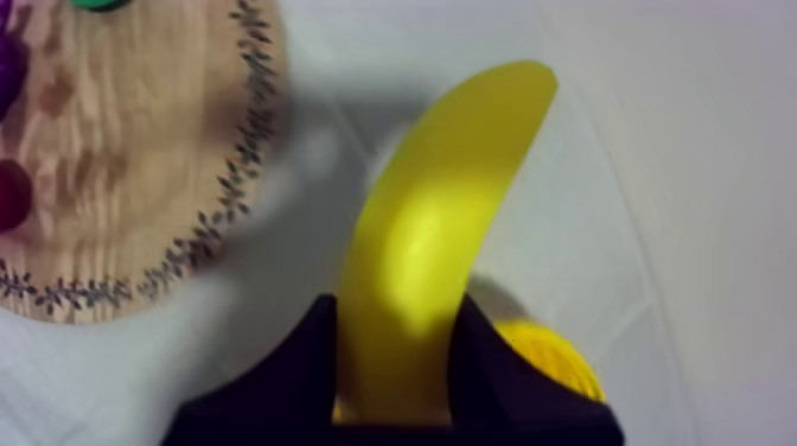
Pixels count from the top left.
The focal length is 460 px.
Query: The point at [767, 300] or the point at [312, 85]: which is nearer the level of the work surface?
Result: point at [312, 85]
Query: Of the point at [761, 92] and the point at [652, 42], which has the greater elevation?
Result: point at [761, 92]
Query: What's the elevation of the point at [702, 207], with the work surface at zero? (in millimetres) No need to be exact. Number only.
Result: 74
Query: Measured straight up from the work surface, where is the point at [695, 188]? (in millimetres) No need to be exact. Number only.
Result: 73
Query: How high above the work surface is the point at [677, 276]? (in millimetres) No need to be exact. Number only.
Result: 26
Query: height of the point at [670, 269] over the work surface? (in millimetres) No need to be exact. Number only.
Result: 21
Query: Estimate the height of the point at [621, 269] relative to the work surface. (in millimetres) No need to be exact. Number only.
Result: 0
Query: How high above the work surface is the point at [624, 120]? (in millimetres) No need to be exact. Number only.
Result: 29
